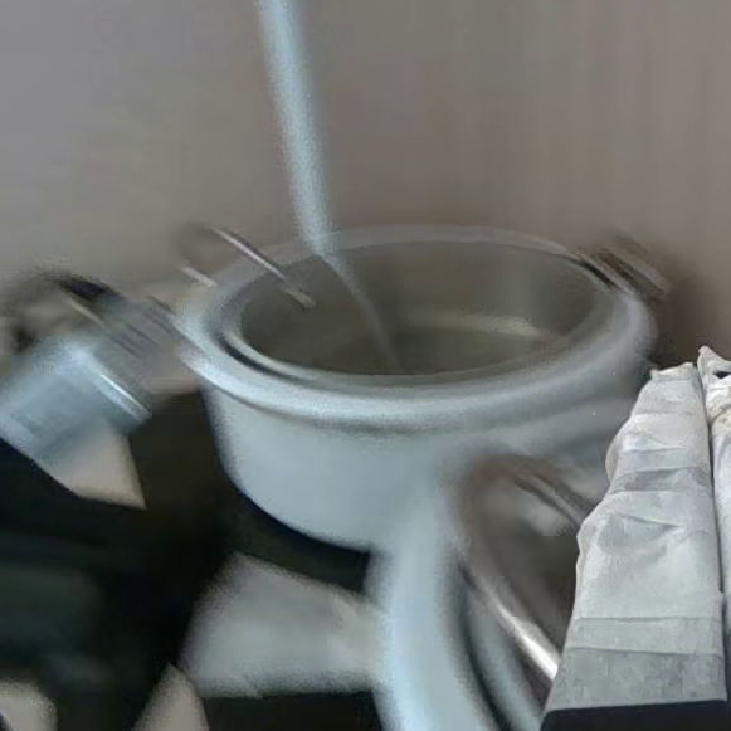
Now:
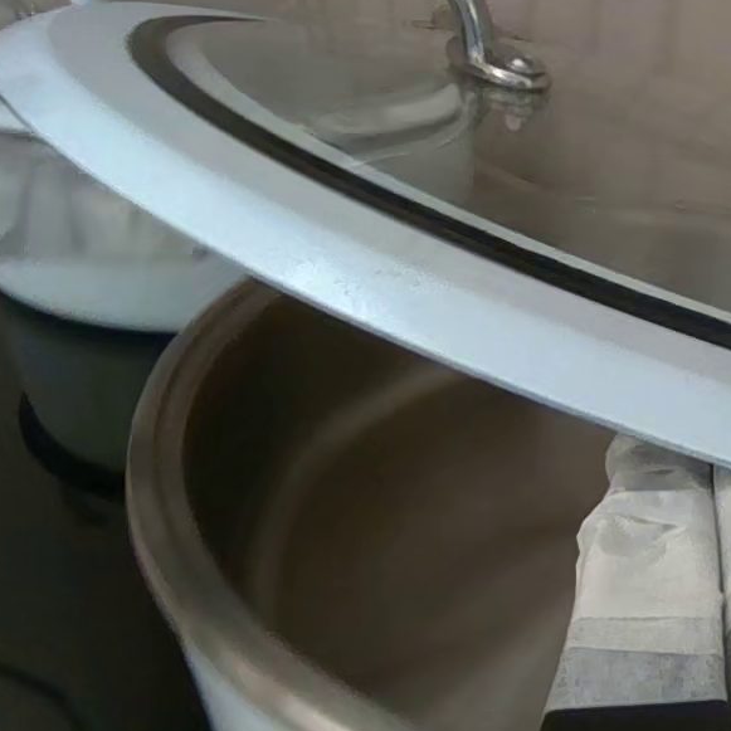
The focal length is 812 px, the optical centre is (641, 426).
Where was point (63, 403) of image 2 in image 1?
hidden
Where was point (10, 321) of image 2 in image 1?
[262, 530]
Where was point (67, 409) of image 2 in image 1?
hidden
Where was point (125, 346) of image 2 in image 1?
[352, 561]
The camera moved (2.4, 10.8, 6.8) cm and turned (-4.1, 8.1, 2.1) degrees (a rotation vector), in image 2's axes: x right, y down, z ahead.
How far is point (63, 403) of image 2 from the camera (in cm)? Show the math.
Same point in image 1: hidden, so can't triangulate
Depth ≈ 41.1 cm
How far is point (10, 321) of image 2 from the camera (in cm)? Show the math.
Same point in image 1: (262, 530)
Lens distortion: too large to triangulate
Depth ≈ 47.2 cm
